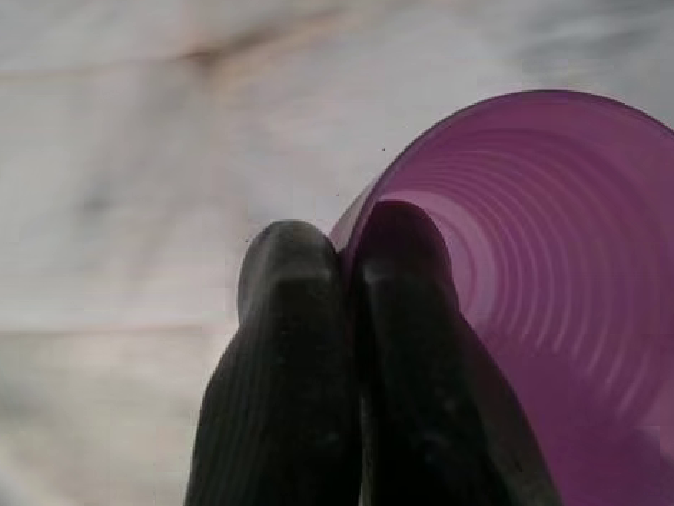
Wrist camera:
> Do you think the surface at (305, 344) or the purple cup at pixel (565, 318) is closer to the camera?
The surface at (305, 344).
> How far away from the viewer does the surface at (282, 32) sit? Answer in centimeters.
73.5cm.
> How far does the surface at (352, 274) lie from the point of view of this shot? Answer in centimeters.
7.7cm.
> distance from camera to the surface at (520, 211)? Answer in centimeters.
13.3cm.
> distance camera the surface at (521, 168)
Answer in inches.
4.8in.
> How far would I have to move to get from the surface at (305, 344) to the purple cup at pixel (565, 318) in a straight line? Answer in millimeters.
86mm.
